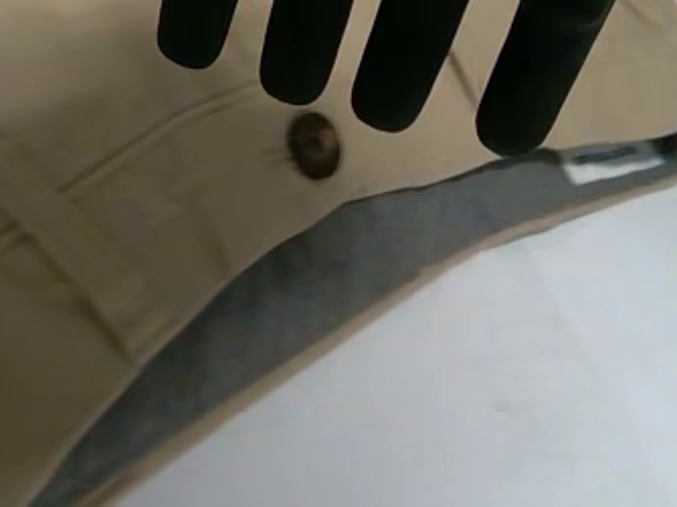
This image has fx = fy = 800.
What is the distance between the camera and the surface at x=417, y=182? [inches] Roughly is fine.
10 in.

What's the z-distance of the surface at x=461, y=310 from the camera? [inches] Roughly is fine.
10 in.

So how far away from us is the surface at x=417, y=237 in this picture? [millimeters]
251 mm.

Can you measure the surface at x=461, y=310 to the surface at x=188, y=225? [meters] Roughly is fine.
0.10 m.

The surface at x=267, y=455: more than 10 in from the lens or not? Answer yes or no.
No.

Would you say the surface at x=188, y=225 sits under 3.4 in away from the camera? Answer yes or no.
No.

